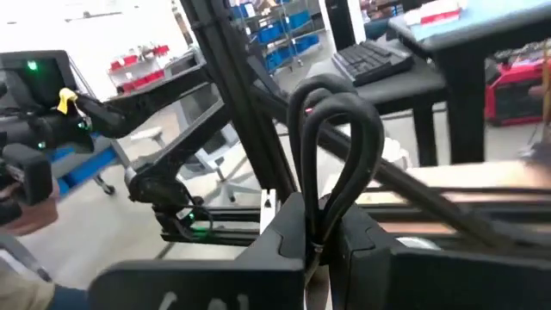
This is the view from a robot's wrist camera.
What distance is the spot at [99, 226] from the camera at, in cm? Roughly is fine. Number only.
233
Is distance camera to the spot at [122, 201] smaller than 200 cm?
nope
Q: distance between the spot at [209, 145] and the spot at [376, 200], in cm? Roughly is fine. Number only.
136
